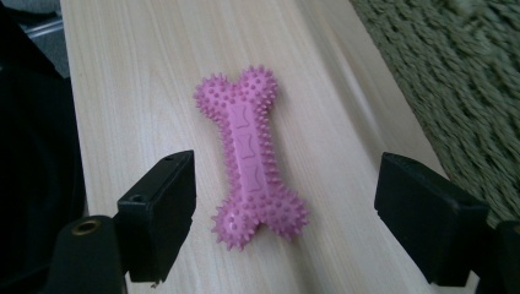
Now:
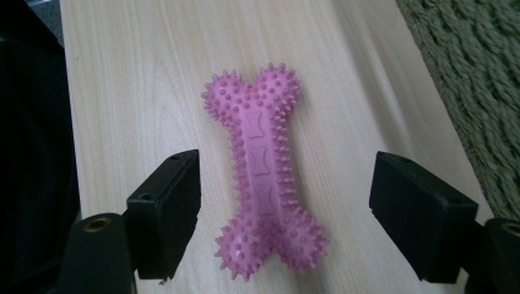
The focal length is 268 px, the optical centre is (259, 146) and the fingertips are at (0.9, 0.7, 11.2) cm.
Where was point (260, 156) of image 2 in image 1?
[246, 141]
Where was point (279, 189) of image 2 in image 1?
[263, 168]
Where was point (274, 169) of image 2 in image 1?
[258, 152]
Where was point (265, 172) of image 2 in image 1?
[251, 155]
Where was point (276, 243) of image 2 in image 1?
[264, 213]
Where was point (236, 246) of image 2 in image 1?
[229, 219]
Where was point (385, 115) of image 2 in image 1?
[353, 105]
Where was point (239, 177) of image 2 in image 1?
[229, 161]
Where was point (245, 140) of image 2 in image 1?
[233, 129]
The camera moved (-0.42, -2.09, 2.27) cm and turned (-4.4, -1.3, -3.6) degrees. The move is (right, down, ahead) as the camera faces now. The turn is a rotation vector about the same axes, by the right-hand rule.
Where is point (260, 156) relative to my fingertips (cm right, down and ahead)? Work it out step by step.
Match in image 1: (246, 141)
Lens distortion: small
Corrected for the turn = (246, 141) rotated by (4.4, 1.3, 3.6) degrees = (253, 120)
Parallax in y = 120 - 156 = -36 px
Pixels from centre = 120 - 146 = -26 px
Depth = (focal length × move down - pixels from centre × move ahead) / parallax = (268 × (-2.09) - (-26) × 2.27) / (-36) = (-560.12 - (-59.02)) / (-36) = -501.1 / (-36) = 13.9 cm
Right of the camera = (x - centre x) × depth / focal length = (260 - 259) × 13.9 / 268 = 0.1 cm
Down from the camera = (y - centre y) × depth / focal length = (156 - 146) × 13.9 / 268 = 0.5 cm
Offset = (right, down, depth) - fingertips = (0.1, 0.5, 13.9) - (0.9, 0.7, 11.2) = (-0.8, -0.2, 2.7) cm
Between the fingers? no
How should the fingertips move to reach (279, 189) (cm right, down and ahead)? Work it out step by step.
Match in image 1: (263, 168)
Lens distortion: small
Corrected for the turn = (263, 168) rotated by (4.4, 1.3, 3.6) degrees = (268, 148)
Parallax in y = 148 - 189 = -41 px
Pixels from centre = 148 - 146 = 2 px
Depth = (focal length × move down - pixels from centre × move ahead) / parallax = (268 × (-2.09) - 2 × 2.27) / (-41) = (-560.12 - 4.54) / (-41) = -564.66 / (-41) = 13.8 cm
Right of the camera = (x - centre x) × depth / focal length = (279 - 259) × 13.8 / 268 = 1.0 cm
Down from the camera = (y - centre y) × depth / focal length = (189 - 146) × 13.8 / 268 = 2.2 cm
Offset = (right, down, depth) - fingertips = (1.0, 2.2, 13.8) - (0.9, 0.7, 11.2) = (0.1, 1.5, 2.6) cm
Between the fingers? no
